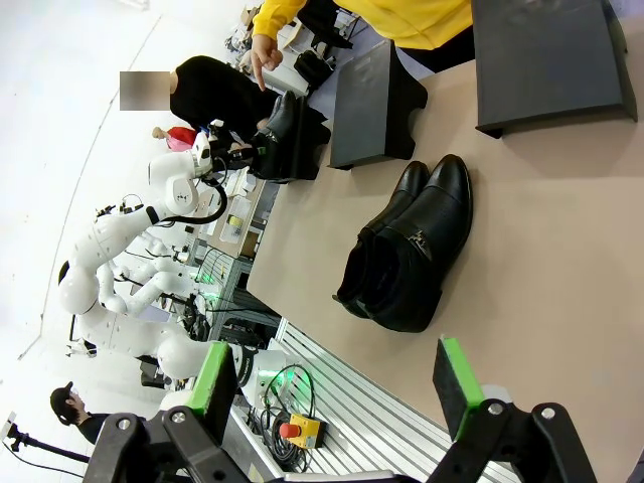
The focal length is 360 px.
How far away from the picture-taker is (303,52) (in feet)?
12.54

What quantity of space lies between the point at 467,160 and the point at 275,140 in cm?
60.3

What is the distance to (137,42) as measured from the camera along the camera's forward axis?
12.013ft

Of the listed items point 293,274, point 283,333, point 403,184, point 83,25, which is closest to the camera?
point 403,184

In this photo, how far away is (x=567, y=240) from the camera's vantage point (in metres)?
0.34

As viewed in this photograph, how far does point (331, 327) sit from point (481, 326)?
0.34 meters

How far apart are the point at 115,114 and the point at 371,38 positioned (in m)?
3.15

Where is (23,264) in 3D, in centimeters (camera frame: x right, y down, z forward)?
(-396.0, 20.8, 369.2)

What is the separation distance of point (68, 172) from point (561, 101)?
4.93 meters

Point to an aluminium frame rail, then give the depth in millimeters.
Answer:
[352, 398], 792 millimeters

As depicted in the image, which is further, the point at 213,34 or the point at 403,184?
the point at 213,34

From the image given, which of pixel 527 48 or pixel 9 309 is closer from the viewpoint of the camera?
pixel 527 48

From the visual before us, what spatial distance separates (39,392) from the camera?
315.0 centimetres

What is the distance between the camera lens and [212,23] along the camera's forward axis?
13.018 ft

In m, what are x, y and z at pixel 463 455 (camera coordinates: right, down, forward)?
(0.036, 0.053, 0.079)

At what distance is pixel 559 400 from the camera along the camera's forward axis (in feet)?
0.95

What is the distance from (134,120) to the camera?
3968 mm

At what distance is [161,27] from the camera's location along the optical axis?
12.209 feet
